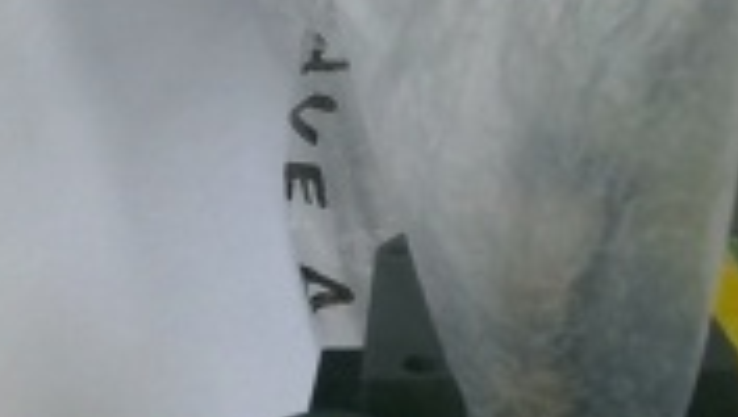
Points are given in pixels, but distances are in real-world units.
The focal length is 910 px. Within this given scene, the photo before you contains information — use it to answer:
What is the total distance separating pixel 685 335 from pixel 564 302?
0.038ft

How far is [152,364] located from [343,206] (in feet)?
0.160

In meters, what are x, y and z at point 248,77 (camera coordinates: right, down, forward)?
(-0.026, -0.029, 0.205)

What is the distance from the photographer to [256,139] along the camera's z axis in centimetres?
19.7

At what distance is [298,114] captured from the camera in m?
0.194

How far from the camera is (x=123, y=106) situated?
0.210 m

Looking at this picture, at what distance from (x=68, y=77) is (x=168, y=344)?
0.075 meters

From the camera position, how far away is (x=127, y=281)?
0.623 ft

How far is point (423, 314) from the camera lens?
9.0 centimetres

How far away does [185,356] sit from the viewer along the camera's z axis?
0.586 ft

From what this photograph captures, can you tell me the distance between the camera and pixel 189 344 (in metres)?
0.180

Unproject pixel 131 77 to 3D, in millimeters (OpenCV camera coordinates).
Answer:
(-54, -30, 214)

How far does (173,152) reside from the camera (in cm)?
20.1

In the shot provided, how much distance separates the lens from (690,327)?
0.081 meters

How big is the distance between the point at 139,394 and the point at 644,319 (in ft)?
0.396

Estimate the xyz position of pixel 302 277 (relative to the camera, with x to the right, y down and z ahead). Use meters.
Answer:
(-0.013, 0.014, 0.179)
